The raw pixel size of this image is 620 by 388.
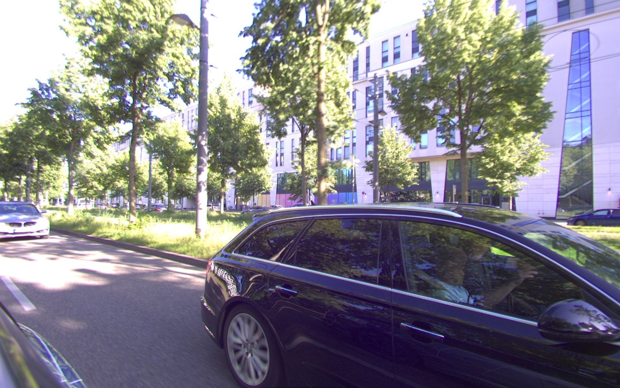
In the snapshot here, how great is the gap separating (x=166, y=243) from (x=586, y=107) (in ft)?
141

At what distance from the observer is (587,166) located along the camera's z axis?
1329 inches

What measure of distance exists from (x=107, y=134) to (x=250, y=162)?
35.0 feet

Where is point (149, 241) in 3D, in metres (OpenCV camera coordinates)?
(-4.85, 1.47, 10.02)

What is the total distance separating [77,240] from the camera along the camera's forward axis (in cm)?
1275

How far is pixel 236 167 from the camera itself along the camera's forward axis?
28130 millimetres

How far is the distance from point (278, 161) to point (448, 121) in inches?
1790

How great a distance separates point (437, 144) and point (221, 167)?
25.8 metres

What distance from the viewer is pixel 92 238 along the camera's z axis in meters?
12.2

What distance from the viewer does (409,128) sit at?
58.2 feet

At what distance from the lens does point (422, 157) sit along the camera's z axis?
40.1m

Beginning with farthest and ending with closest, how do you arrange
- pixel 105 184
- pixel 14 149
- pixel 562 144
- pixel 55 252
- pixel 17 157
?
pixel 105 184, pixel 562 144, pixel 17 157, pixel 14 149, pixel 55 252

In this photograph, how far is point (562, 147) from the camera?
3255 cm

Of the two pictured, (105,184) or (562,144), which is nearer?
(562,144)

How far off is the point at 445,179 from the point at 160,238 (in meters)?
37.0

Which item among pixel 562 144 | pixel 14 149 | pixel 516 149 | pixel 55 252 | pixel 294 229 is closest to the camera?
pixel 55 252

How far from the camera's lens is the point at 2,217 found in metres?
12.9

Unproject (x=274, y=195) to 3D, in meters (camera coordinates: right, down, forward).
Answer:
(-5.73, 0.44, 60.23)

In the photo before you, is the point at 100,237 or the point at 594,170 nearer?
the point at 100,237

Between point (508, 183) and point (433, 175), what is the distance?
1866 cm

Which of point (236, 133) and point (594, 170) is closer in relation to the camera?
point (236, 133)

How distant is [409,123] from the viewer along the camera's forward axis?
1876 centimetres

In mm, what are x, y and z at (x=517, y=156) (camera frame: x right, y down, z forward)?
(15934, -2685, 24223)
